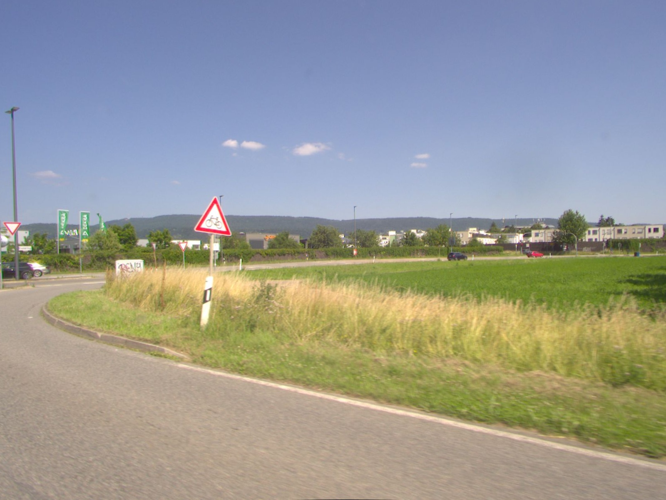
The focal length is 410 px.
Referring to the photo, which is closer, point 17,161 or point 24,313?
point 24,313

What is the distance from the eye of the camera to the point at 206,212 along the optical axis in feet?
27.2

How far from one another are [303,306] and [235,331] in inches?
61.8

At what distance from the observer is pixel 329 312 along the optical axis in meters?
8.46

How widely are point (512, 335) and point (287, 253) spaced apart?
6681cm

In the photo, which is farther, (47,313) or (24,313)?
(24,313)

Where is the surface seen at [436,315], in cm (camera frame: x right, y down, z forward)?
(209, 127, 819)

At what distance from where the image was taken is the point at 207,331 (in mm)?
7280

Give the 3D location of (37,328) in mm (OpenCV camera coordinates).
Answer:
(-6909, 1758, 9757)

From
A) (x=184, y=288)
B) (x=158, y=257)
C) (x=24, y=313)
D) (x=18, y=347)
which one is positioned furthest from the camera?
(x=158, y=257)

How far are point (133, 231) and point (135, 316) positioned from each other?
7480 cm

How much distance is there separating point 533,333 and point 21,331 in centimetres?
1065

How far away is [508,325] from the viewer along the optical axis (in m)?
7.73

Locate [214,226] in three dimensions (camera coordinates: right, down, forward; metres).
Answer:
(-2.41, -0.47, 8.40)

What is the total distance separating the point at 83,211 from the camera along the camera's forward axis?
72337mm

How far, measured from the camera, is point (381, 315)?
311 inches

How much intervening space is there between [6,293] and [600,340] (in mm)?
23807

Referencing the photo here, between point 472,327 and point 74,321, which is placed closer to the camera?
point 472,327

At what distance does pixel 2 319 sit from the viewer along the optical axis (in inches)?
443

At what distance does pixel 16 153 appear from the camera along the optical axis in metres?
31.6

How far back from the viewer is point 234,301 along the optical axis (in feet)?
28.6

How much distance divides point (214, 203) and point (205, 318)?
231 centimetres

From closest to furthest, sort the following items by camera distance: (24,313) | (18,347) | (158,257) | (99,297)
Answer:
1. (18,347)
2. (24,313)
3. (99,297)
4. (158,257)
